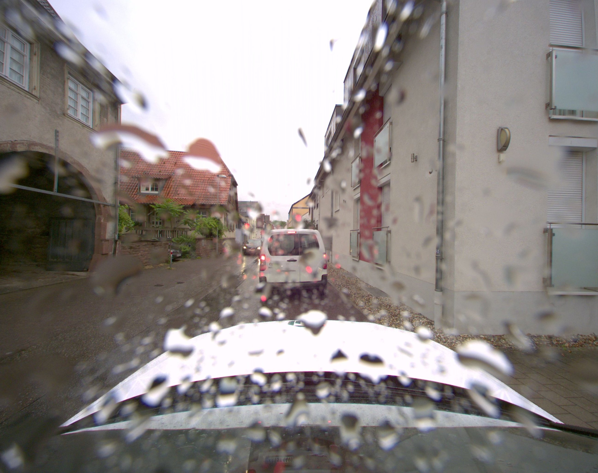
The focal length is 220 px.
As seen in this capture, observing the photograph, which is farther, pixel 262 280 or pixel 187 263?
pixel 187 263

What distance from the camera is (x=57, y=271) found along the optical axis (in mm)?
7991

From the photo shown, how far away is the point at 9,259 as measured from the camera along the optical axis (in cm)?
796

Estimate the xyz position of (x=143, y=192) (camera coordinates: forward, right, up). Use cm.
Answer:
(1876, -1339, 352)

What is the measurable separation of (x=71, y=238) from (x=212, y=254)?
9.47 metres

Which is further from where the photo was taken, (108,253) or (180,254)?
(180,254)

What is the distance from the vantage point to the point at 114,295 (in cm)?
551

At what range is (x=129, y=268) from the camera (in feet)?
31.5

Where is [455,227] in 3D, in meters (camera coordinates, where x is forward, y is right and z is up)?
(3.71, 2.52, 0.13)

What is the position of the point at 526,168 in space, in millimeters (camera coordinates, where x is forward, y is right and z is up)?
(3770, 3769, 1107)

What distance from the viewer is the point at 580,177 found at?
3979 mm

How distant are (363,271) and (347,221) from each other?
3.08m

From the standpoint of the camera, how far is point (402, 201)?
17.6 ft

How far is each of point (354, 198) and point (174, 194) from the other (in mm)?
16381

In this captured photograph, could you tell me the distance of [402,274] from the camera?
5.32m

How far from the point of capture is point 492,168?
373 centimetres

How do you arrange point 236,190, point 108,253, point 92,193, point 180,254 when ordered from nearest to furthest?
point 92,193
point 108,253
point 180,254
point 236,190

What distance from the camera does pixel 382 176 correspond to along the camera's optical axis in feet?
21.5

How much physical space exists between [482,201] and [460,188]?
1.41 feet

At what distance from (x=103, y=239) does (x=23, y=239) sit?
272 cm

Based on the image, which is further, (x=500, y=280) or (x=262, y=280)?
(x=262, y=280)

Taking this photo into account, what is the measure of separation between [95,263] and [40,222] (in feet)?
8.44

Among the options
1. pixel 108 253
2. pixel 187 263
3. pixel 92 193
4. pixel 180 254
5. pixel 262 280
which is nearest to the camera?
pixel 262 280
